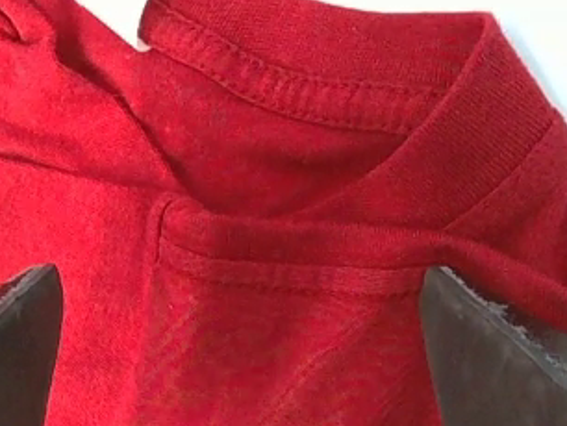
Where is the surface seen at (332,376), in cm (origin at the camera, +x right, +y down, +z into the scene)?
(1.1, 3.5, 16.1)

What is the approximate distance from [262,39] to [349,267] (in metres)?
0.058

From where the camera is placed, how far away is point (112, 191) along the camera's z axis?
0.588 feet

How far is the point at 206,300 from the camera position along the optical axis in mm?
164

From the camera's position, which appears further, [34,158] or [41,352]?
[34,158]

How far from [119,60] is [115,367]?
0.078m

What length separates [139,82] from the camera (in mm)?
184

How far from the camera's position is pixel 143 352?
171 millimetres

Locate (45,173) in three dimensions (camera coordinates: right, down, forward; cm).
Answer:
(-6.2, -1.1, 18.7)

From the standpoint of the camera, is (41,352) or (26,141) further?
(26,141)

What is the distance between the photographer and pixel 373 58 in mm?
164

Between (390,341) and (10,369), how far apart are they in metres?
0.080

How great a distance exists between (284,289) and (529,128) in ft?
0.199

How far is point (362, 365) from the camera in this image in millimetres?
160

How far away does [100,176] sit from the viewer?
0.184 metres

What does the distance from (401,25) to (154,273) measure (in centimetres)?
8.0

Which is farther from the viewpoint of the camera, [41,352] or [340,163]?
[340,163]

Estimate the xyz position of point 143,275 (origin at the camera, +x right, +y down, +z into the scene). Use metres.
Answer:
(-0.034, 0.014, 0.176)

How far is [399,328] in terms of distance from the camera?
158mm

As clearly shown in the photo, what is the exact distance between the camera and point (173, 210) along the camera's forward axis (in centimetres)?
17.3

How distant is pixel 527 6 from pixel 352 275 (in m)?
0.068
